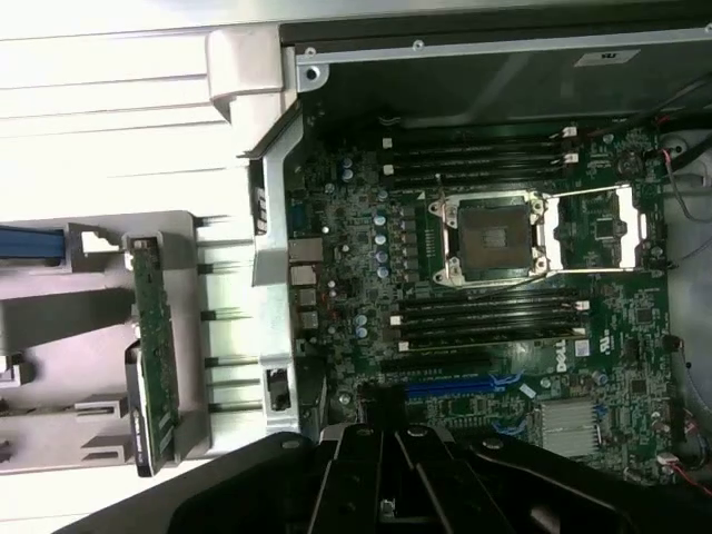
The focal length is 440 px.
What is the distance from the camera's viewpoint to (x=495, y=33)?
201mm

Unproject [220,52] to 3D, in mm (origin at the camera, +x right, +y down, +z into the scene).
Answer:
(-62, -101, 200)

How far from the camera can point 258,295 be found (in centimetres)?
20.2

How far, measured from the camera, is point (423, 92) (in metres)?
0.284

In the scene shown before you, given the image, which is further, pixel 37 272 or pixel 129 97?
pixel 129 97

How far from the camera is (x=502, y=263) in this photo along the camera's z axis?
0.352 meters

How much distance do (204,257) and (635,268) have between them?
35.6 cm

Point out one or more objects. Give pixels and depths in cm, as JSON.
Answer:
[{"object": "motherboard", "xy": [357, 299], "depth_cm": 35.3}]

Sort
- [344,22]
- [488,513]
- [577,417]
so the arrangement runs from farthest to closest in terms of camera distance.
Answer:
[577,417], [344,22], [488,513]

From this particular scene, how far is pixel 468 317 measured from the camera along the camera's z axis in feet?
1.157

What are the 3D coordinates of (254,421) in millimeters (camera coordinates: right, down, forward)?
(-86, 127, 373)

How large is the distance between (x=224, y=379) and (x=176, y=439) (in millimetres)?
61

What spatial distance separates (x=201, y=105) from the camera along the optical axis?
14.32 inches

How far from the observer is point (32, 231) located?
0.294 m

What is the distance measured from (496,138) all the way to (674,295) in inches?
8.05

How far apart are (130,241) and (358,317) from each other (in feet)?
0.580

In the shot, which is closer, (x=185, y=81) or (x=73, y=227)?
(x=73, y=227)

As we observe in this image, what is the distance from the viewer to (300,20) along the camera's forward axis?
0.366 m
